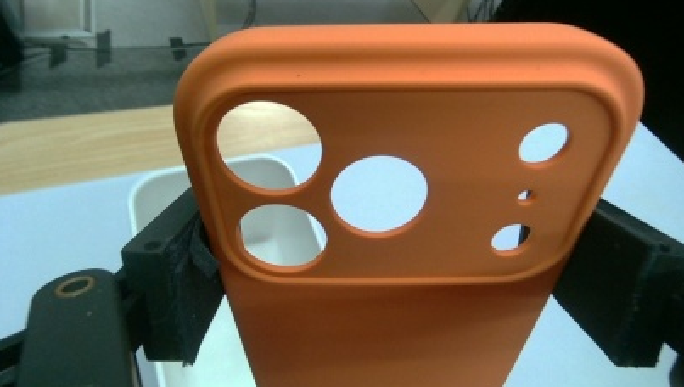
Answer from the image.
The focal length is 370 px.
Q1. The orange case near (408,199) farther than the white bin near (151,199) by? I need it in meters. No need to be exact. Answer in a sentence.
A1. My estimate is 0.15 metres.

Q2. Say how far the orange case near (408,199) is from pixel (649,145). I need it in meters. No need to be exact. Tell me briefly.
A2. Just about 0.40 metres.

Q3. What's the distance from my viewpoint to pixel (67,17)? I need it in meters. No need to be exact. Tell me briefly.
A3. About 1.47 metres.

